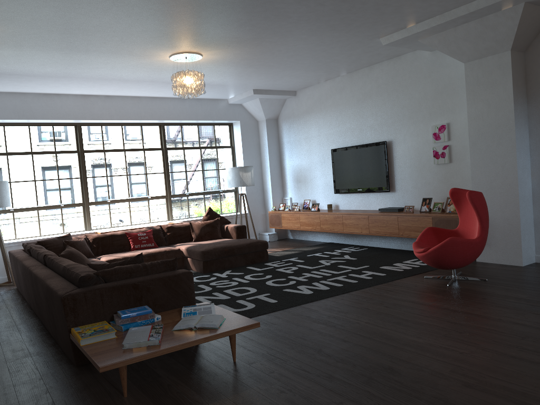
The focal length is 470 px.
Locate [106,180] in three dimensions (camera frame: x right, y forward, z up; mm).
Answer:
(-2996, 8585, 411)

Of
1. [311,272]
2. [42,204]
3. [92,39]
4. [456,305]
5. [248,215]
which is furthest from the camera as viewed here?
[248,215]

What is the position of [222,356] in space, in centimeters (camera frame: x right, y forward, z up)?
(-35, 344, -113)

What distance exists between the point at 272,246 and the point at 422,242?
12.8 feet

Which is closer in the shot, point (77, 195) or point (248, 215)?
point (77, 195)

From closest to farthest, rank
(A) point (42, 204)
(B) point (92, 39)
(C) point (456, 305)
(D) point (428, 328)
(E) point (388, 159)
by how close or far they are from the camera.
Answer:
1. (D) point (428, 328)
2. (C) point (456, 305)
3. (B) point (92, 39)
4. (E) point (388, 159)
5. (A) point (42, 204)

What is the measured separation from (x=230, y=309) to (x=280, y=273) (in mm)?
1703

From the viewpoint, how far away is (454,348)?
10.6 feet

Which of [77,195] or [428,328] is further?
[77,195]

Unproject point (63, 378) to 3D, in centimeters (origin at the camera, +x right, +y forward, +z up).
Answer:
(-145, 327, -123)

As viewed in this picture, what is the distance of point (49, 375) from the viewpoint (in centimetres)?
335

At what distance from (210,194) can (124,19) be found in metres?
5.36

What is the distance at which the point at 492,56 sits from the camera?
221 inches

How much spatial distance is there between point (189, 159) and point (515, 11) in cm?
630

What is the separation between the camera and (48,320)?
4.15 metres

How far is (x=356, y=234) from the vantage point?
8279 mm

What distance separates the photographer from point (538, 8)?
508cm

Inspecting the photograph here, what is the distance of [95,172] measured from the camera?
848 cm

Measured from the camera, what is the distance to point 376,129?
25.1 ft

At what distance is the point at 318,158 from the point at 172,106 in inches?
117

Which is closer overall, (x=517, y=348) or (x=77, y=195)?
(x=517, y=348)

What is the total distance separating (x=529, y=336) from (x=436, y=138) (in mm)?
3883

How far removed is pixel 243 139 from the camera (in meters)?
9.82
